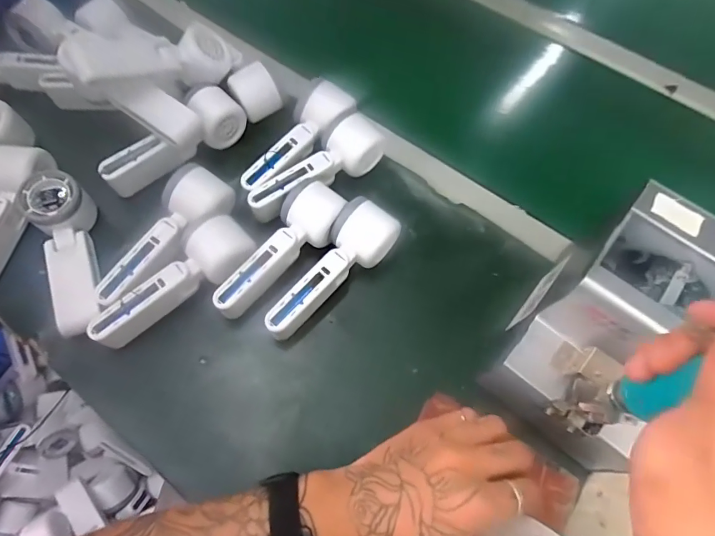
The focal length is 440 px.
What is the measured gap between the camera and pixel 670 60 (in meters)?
1.007

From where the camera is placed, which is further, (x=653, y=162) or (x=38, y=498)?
(x=653, y=162)

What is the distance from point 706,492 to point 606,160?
2.511 feet

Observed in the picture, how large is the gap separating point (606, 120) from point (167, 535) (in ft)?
3.004

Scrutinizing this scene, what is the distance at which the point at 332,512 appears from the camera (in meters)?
0.293

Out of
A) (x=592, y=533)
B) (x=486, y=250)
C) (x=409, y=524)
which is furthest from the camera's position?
(x=486, y=250)

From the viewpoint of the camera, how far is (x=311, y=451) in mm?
390

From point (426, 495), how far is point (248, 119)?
0.425m

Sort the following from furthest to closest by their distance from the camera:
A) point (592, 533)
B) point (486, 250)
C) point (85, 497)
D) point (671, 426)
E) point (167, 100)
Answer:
point (85, 497), point (486, 250), point (167, 100), point (592, 533), point (671, 426)

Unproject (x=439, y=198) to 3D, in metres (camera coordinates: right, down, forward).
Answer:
(0.091, -0.078, 0.494)

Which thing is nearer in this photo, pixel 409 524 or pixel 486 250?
pixel 409 524

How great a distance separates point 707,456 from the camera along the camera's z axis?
0.211 m

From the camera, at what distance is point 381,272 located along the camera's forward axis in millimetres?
466

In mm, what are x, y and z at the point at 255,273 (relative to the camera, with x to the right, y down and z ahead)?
(-97, 5, 408)

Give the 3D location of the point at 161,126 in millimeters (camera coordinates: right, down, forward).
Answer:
(-206, -148, 444)

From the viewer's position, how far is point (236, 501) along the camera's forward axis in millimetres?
303

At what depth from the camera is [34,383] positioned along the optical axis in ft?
2.322

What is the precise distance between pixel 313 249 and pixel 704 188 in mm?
699

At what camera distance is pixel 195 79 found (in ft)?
1.561

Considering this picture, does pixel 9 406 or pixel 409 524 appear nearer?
pixel 409 524

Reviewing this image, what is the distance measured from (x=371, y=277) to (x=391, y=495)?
0.222 metres

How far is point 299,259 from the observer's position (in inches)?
17.88

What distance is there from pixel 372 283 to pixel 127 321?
23.7cm
